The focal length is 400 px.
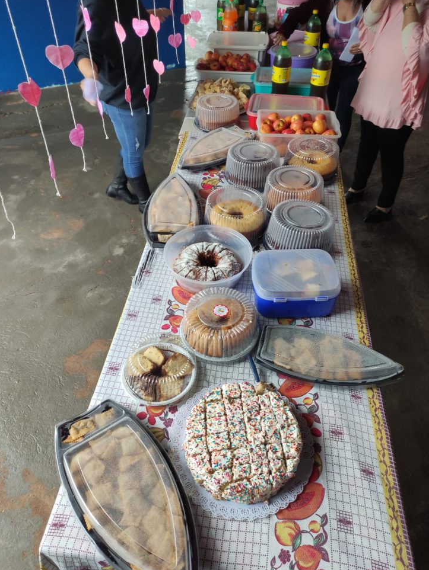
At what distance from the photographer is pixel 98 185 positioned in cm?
389

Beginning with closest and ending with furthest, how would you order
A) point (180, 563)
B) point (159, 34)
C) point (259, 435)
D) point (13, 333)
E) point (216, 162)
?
point (180, 563)
point (259, 435)
point (216, 162)
point (13, 333)
point (159, 34)

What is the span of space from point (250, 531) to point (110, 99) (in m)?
2.52

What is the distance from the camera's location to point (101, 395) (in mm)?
1273

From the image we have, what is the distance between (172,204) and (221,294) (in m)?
0.63

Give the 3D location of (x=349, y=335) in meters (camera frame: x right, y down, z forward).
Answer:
(0.49, 0.18, 1.46)

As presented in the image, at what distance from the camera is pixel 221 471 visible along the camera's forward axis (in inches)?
41.6

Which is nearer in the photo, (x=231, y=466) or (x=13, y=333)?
(x=231, y=466)

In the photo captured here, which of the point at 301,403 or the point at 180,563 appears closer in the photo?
the point at 180,563

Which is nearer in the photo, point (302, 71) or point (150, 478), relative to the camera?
point (150, 478)

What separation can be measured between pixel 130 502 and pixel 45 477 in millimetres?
1337

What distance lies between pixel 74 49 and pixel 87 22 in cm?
118

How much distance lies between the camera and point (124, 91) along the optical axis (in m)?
2.53

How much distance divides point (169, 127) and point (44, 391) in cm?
347

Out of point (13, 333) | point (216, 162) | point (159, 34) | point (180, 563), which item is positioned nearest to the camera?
point (180, 563)

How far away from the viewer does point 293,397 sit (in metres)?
1.28

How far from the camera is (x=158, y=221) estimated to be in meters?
1.79

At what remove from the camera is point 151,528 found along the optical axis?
3.19ft

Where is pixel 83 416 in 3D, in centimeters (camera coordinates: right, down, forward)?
(-38, 38, 117)

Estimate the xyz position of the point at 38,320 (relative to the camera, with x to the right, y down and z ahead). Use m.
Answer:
(-1.21, 0.25, 2.77)

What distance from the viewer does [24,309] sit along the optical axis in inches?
112

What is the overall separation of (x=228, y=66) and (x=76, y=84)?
3434mm

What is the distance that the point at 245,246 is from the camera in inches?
66.3
